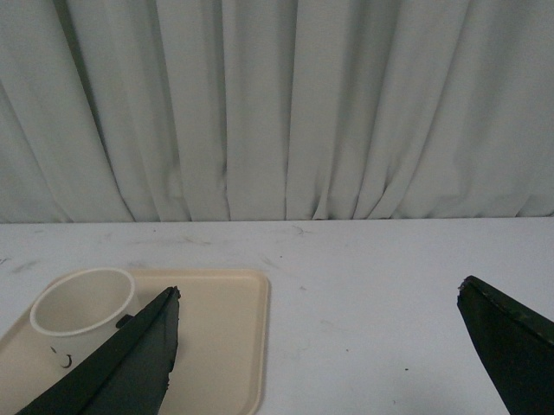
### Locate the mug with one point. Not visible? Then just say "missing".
x=82, y=303

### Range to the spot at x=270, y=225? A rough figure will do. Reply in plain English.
Roughly 62 cm from the viewpoint.

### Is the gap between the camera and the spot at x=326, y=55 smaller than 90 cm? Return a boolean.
True

